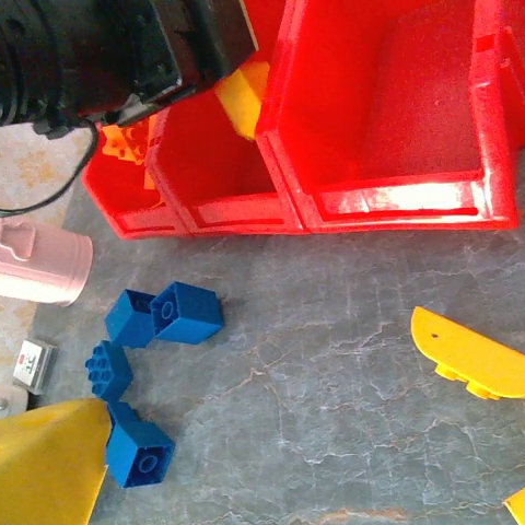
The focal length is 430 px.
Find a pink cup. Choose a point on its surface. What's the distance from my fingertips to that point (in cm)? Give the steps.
Where the fingertips would meet: pixel (325, 419), depth ≈ 9.3 cm
Pink cup: pixel (24, 263), depth ≈ 45.1 cm
Forward = object depth − fingertip depth = 45.1 − 9.3 = 35.8 cm
Right of the fingertips ≈ -31.9 cm
Down from the fingertips ≈ -3.1 cm
Total distance = √(forward² + right² + down²) = √(35.8² + (-31.9)² + (-3.1)²) = 48.1 cm
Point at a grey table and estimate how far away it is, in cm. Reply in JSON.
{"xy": [330, 328], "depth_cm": 26.8}
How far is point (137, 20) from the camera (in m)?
0.198
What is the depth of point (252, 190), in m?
0.348
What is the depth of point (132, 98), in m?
0.220
